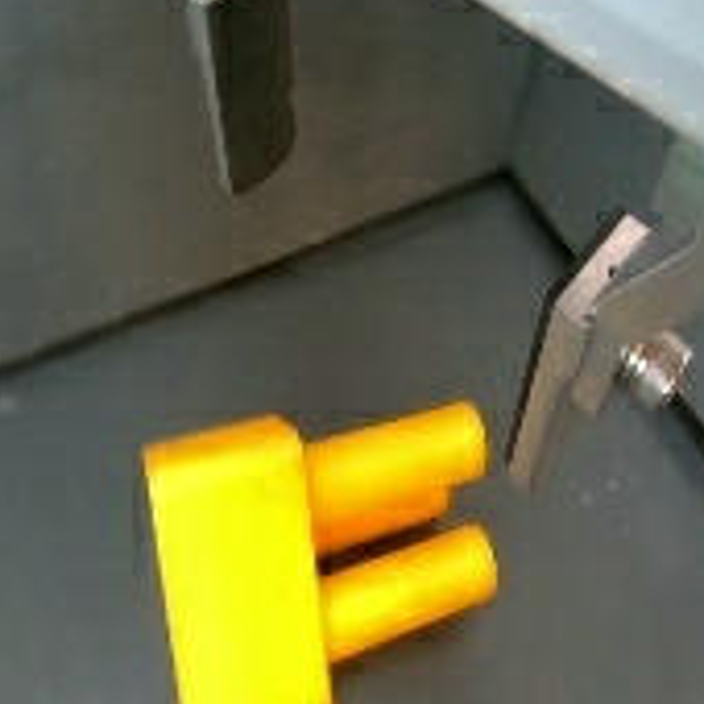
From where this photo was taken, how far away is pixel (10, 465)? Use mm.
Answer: 236
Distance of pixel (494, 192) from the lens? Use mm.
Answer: 332
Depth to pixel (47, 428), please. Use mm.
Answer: 245
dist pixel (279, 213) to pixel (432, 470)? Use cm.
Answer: 13.0
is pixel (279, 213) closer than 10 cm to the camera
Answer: no
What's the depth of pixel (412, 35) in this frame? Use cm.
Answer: 30.1
